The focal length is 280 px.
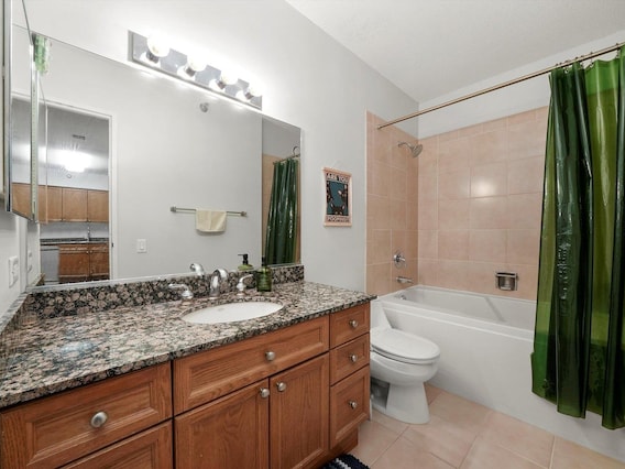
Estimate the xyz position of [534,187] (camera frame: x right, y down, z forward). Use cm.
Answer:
(181, -38, 222)

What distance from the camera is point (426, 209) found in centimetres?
286

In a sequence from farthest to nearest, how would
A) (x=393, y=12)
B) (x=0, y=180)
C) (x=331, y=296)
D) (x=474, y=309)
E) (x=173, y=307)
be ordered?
(x=474, y=309) → (x=393, y=12) → (x=331, y=296) → (x=173, y=307) → (x=0, y=180)

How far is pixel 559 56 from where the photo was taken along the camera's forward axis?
214cm

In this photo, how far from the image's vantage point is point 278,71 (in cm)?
169

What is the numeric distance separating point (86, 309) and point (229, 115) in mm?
1112

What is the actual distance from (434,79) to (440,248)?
5.22ft

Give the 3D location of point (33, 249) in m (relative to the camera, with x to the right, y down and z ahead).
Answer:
(-1.03, 0.05, 1.03)

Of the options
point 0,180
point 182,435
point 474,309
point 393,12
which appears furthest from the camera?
point 474,309

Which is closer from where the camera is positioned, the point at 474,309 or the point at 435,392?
the point at 435,392

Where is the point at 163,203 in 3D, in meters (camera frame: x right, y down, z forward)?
(-0.69, -0.14, 1.28)

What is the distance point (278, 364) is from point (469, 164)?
251 centimetres

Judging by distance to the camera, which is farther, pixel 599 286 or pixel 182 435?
pixel 599 286

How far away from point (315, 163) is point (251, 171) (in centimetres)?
49

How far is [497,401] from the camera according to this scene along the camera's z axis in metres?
1.74

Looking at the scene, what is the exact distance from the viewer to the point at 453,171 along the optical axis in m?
2.67

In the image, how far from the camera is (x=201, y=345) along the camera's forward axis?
81 centimetres

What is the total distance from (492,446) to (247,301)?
1.53m

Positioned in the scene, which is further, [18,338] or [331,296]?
[331,296]

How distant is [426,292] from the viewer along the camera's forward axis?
282cm

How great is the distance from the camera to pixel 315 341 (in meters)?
1.17

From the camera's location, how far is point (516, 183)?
2309 mm

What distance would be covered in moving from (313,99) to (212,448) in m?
1.92
